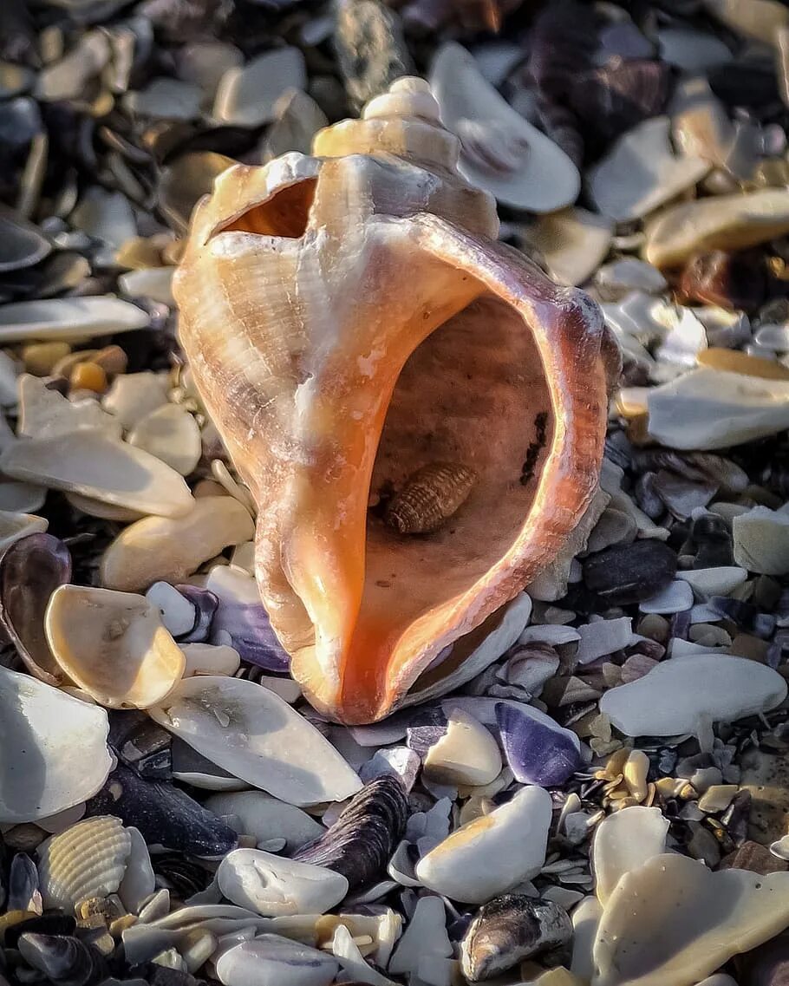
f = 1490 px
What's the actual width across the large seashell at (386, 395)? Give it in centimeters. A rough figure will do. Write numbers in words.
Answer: Five centimetres
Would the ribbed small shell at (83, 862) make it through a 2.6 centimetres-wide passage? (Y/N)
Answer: Y
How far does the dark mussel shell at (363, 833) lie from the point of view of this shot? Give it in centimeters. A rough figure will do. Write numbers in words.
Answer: Sixteen centimetres
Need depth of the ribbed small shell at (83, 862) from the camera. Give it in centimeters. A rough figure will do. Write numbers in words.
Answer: Fifteen centimetres
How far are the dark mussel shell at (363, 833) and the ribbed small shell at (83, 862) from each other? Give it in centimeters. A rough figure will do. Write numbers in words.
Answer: Three centimetres
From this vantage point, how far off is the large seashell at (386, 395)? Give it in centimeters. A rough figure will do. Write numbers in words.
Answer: Seventeen centimetres
